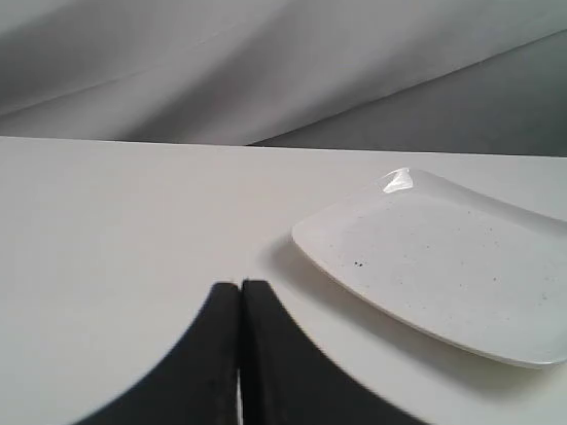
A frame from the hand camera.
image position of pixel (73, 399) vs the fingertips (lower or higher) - lower
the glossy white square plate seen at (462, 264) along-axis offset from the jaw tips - 11.3 inches
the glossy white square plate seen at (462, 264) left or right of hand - right
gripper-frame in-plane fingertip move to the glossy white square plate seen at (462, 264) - 7.5 inches right, 5.1 inches down
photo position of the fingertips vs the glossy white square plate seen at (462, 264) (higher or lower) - lower
